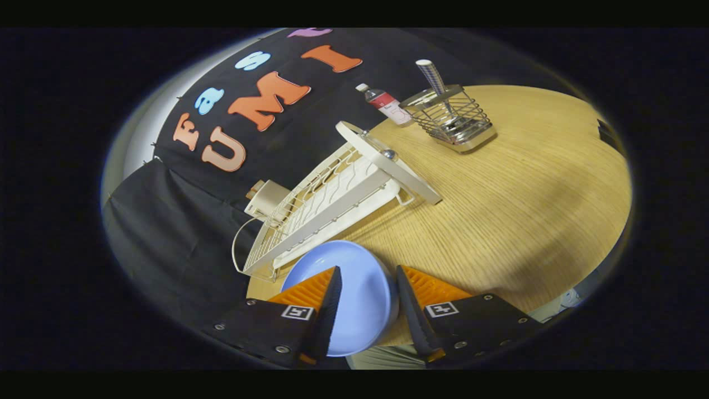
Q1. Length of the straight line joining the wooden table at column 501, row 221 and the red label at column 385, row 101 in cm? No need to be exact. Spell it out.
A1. forty-two centimetres

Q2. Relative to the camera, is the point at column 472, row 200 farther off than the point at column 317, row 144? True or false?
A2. false

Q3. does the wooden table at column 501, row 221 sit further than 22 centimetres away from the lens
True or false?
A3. false

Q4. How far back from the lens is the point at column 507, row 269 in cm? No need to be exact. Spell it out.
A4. eight centimetres

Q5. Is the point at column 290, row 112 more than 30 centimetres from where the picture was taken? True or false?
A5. true

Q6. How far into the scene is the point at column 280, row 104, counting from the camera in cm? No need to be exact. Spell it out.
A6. sixty-three centimetres

